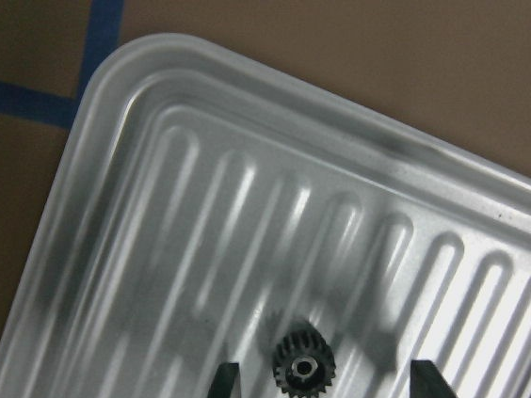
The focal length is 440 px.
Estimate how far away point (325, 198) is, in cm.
15.4
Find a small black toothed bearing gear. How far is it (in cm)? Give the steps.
Position in the image: (303, 358)
Edge pixels: (294, 330), (312, 396)
Size in pixels = sqrt((312 - 294)**2 + (396 - 330)**2) = 68 px
True size ~ 2.3 cm
Distance = focal length * true size / size in pixels = 440 * 2.3 / 68 = 14.9 cm
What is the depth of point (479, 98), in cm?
15.4
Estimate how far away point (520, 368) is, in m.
0.169
